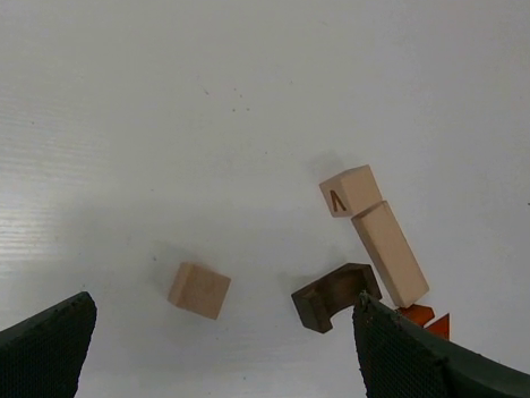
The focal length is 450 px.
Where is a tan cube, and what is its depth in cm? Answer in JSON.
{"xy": [199, 290], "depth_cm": 29.3}
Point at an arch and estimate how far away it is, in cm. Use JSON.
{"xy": [333, 297], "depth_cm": 34.4}
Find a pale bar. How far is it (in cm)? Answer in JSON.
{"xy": [389, 253], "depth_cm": 36.4}
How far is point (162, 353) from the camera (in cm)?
31.5
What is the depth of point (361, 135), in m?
0.370
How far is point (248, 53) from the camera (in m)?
0.334
